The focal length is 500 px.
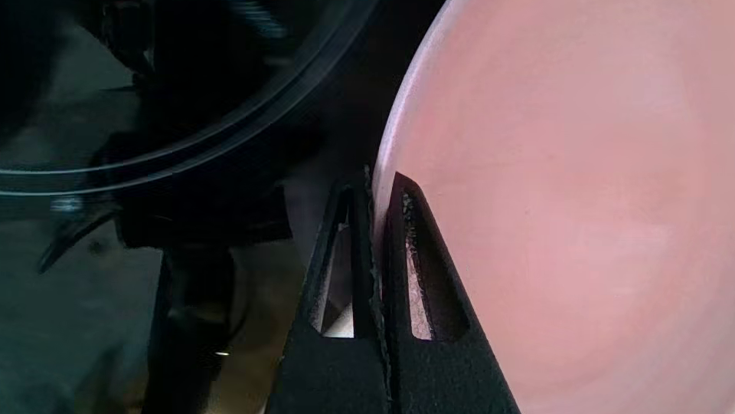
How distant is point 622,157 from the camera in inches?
7.80

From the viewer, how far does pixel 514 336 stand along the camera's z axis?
7.64 inches

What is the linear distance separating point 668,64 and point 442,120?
0.096 metres

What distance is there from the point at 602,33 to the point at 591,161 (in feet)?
0.148

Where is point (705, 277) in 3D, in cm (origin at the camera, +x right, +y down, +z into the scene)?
(14.1, 3.0, 22.2)

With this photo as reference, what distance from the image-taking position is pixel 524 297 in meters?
0.195

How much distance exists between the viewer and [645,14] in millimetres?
180

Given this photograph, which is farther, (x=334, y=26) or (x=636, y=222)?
(x=636, y=222)

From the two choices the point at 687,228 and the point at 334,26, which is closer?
the point at 334,26

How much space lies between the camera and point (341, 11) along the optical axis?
0.147 meters

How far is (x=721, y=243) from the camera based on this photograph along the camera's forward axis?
221 mm

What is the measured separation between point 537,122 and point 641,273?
8.6cm

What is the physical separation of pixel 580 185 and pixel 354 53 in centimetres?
10.1

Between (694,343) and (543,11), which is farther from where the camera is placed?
(694,343)

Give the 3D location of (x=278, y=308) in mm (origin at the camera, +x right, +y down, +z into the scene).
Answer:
(-32, 35, 172)

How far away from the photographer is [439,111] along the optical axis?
15.4 centimetres

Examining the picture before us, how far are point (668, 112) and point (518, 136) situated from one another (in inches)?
2.63

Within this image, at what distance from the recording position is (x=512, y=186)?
0.598ft

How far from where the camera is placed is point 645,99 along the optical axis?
0.194m

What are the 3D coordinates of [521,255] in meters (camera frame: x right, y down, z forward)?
(0.056, 0.018, 0.191)

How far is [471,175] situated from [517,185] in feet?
0.070
